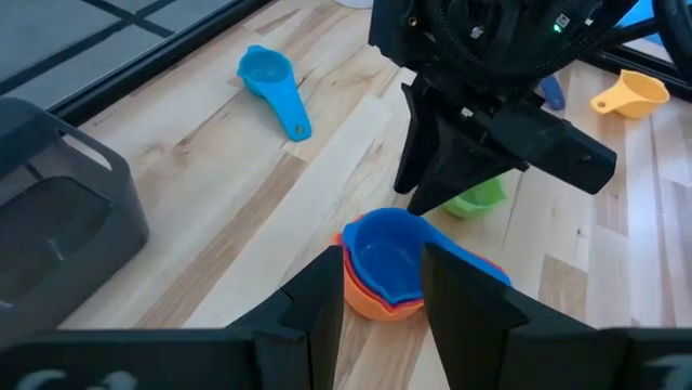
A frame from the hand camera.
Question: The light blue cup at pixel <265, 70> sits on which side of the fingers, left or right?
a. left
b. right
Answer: a

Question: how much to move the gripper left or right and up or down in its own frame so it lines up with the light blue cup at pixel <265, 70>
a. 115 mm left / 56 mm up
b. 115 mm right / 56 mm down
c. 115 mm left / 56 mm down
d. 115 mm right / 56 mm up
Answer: a

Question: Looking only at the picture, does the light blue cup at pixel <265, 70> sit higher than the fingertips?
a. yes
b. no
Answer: a

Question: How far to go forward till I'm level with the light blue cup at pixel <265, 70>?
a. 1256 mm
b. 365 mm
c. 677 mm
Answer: b

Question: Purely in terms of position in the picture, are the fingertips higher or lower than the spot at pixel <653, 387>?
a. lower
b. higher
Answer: b

